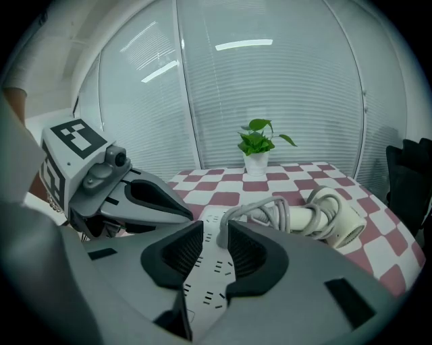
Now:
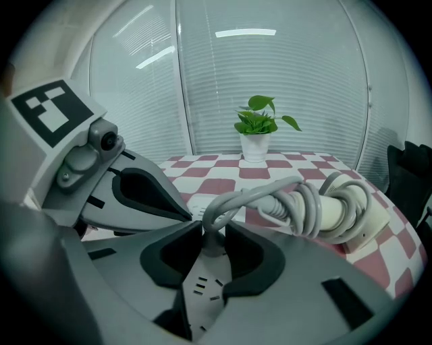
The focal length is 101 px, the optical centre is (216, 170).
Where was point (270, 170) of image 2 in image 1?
[269, 183]
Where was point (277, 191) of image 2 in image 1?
[263, 205]
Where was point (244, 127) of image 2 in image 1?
[246, 147]
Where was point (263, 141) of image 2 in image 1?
[263, 158]
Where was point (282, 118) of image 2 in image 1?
[279, 136]
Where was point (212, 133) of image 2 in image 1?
[218, 149]
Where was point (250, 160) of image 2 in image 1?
[252, 173]
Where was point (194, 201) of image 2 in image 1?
[207, 211]
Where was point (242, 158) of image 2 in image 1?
[245, 172]
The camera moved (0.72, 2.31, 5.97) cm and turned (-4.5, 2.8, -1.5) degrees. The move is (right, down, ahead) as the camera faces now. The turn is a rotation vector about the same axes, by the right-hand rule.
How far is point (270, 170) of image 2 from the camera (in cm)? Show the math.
Match in image 1: (269, 183)
Lens distortion: small
With the camera's turn undone = (269, 183) rotated by (4.5, -2.8, 1.5) degrees = (262, 176)
Shift in x = 262 − 270 = -8 px, too small to triangulate
Depth ≈ 27.9 cm
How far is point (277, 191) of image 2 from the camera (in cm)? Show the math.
Match in image 1: (263, 205)
Lens distortion: too large to triangulate
Depth ≈ 8.9 cm
